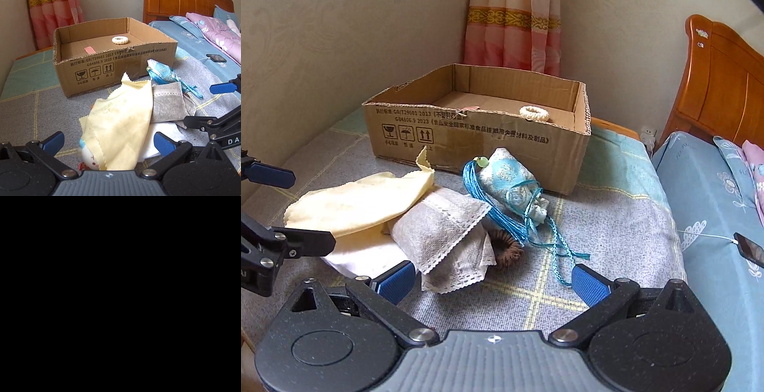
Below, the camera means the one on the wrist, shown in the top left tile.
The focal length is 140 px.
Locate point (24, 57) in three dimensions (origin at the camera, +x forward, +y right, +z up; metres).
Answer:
(0.363, -0.319, 0.137)

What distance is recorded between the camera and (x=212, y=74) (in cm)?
30.8

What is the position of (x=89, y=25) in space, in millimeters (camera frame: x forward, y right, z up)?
(385, -95, 230)

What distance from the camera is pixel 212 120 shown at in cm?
13.2

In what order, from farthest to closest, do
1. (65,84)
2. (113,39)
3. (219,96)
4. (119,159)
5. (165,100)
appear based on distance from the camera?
1. (113,39)
2. (219,96)
3. (65,84)
4. (165,100)
5. (119,159)

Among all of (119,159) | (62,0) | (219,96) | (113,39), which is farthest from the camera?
(62,0)

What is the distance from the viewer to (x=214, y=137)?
0.348 ft

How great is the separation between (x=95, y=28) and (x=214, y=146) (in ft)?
1.443

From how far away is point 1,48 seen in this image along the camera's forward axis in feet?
0.897

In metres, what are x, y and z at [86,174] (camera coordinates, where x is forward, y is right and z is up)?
(0.057, -0.016, -0.037)

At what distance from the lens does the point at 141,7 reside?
1148 millimetres

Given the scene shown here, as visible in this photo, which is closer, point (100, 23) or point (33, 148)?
point (33, 148)

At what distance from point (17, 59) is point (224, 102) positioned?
2.041 feet

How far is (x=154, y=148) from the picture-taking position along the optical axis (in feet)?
0.518

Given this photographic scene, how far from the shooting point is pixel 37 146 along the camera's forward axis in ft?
0.260

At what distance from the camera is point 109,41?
1.291ft

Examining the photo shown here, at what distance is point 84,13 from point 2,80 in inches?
39.09

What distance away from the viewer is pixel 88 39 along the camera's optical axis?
41.3cm

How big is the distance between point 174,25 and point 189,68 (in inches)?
37.92

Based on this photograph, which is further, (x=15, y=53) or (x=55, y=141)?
(x=15, y=53)

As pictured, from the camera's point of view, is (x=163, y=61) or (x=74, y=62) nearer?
(x=74, y=62)

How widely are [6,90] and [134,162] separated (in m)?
0.331

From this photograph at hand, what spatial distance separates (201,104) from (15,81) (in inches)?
17.32
